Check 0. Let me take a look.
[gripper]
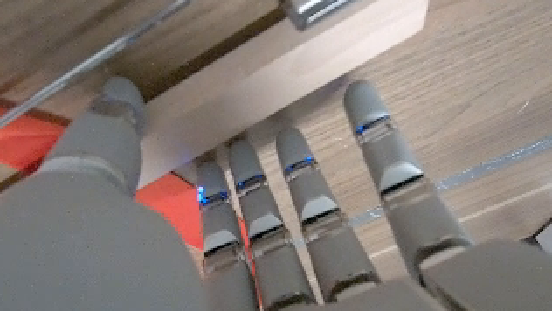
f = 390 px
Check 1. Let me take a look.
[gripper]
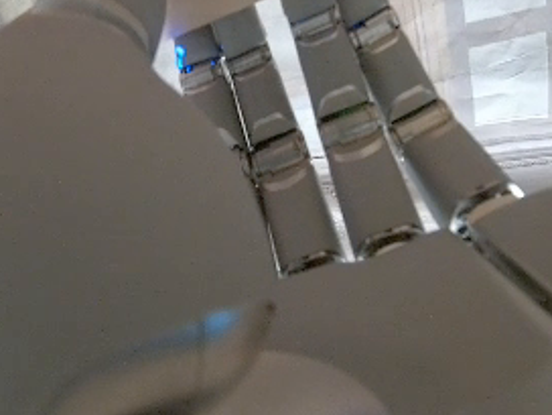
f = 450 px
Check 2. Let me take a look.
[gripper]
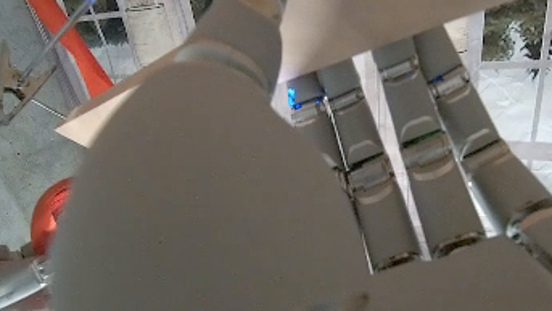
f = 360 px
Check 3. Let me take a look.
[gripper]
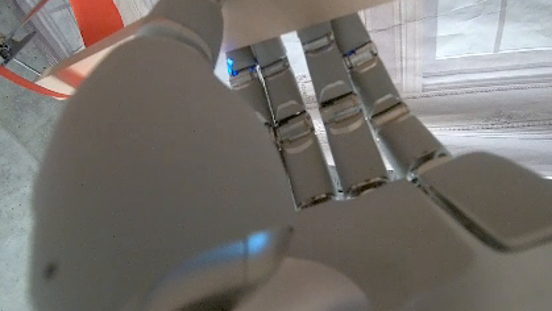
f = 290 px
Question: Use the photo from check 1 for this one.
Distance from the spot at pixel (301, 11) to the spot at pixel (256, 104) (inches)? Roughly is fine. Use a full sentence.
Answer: The distance separating the spot at pixel (256, 104) and the spot at pixel (301, 11) is roughly 1 in.

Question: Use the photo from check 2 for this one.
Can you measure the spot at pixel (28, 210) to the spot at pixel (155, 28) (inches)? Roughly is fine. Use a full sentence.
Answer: The distance separating the spot at pixel (28, 210) and the spot at pixel (155, 28) is roughly 23 in.

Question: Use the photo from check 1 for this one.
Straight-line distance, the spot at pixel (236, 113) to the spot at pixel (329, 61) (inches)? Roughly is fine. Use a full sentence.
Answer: Measured in 3D, the distance from the spot at pixel (236, 113) to the spot at pixel (329, 61) is 1 in.

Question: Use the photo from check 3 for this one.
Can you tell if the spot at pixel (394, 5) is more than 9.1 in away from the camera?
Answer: yes

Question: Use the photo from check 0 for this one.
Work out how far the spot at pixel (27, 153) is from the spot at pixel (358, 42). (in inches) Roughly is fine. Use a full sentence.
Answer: The real-world distance between the spot at pixel (27, 153) and the spot at pixel (358, 42) is approximately 5 in.

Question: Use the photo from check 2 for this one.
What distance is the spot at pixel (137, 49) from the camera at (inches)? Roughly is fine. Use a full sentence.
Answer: The spot at pixel (137, 49) has a depth from the camera of 34 in.

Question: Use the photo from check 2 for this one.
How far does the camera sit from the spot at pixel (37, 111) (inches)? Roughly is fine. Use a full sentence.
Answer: The camera is separated from the spot at pixel (37, 111) by 42 in.

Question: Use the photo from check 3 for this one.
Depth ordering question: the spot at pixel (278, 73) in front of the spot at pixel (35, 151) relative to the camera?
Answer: yes

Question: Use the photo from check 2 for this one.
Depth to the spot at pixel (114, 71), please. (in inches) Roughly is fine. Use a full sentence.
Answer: Measured from the camera, the spot at pixel (114, 71) is 37 in away.

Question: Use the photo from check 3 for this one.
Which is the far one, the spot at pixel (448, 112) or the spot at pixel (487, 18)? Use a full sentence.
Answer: Comparing the spot at pixel (487, 18) and the spot at pixel (448, 112), the more distant object is the spot at pixel (448, 112).

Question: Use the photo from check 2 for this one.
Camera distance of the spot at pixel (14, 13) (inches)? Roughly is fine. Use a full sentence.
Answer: The distance between the lens and the spot at pixel (14, 13) is 40 in.

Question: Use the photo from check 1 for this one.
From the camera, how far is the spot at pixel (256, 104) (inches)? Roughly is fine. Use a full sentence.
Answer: The z-distance from the camera to the spot at pixel (256, 104) is 5 in.

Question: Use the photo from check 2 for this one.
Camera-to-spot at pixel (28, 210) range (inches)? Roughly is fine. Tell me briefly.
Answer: The depth of the spot at pixel (28, 210) is 41 in.

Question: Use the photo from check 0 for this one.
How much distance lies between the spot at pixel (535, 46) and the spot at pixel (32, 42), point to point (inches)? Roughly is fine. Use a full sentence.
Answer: The spot at pixel (535, 46) and the spot at pixel (32, 42) sit about 9 in from each other.

